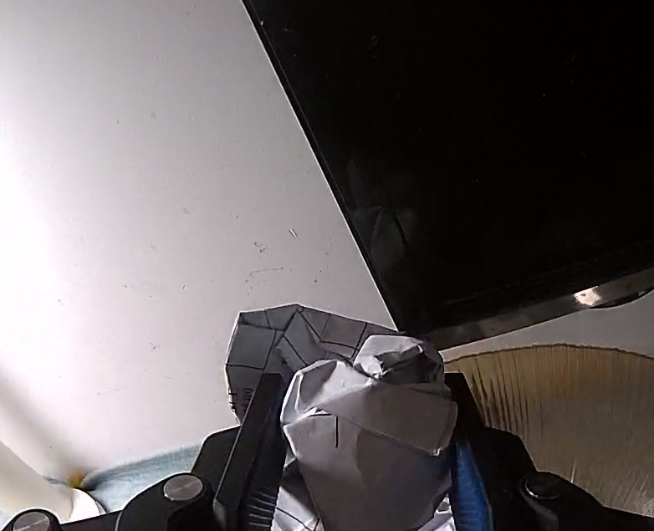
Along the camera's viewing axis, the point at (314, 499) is 9.5 cm out.
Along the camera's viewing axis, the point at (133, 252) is 28.8 cm out.
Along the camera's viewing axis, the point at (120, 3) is 21.0 cm out.
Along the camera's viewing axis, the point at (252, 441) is 9.2 cm out.
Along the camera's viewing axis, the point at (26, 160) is 25.7 cm out.
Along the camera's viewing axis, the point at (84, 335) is 32.5 cm out.
